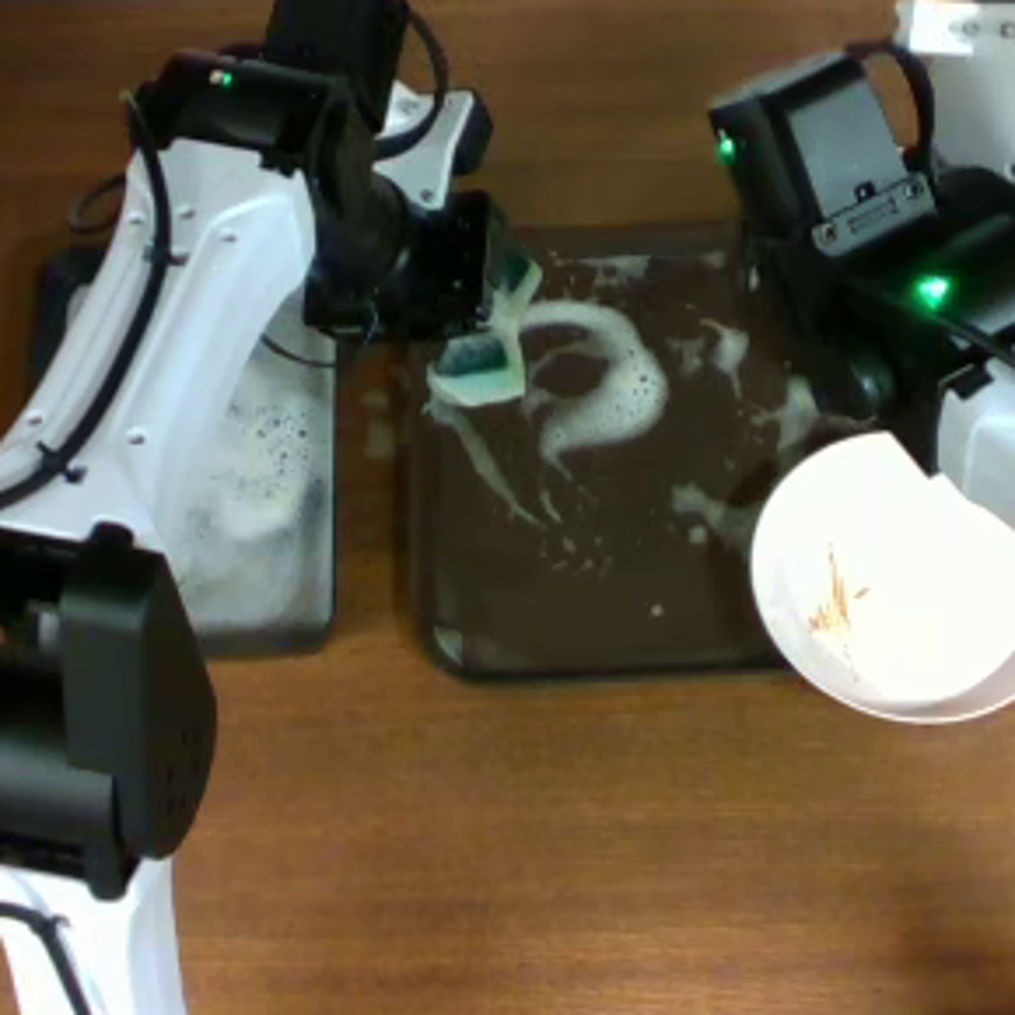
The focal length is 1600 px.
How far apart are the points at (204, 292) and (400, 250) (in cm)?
19.4
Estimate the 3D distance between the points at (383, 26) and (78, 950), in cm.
40.5
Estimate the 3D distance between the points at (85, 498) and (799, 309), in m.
0.278
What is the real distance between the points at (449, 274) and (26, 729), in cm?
32.9
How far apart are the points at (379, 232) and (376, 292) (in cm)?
3.7
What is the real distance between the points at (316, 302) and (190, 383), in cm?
25.9
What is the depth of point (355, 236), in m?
0.714
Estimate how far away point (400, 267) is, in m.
0.750
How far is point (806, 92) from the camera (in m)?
0.577
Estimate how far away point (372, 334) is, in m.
0.796
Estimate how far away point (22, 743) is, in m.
0.519
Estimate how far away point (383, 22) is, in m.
0.713
